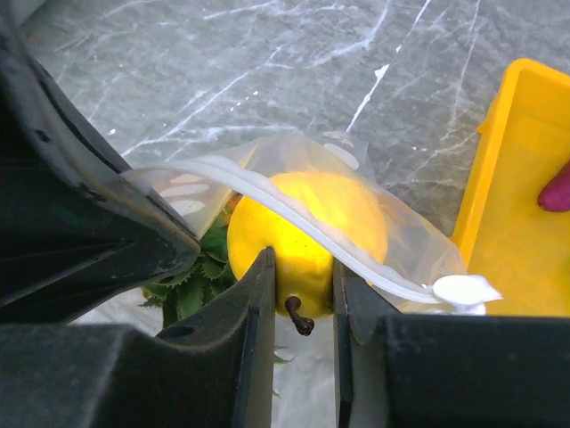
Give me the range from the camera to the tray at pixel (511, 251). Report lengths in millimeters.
367

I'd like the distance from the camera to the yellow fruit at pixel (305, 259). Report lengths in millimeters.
138

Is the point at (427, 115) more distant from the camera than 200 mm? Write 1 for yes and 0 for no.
1

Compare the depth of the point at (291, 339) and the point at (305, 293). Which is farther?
point at (291, 339)

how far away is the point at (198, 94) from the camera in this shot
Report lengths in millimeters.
400

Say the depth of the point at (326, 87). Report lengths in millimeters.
404

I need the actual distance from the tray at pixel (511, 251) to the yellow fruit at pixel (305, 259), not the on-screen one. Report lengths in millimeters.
319

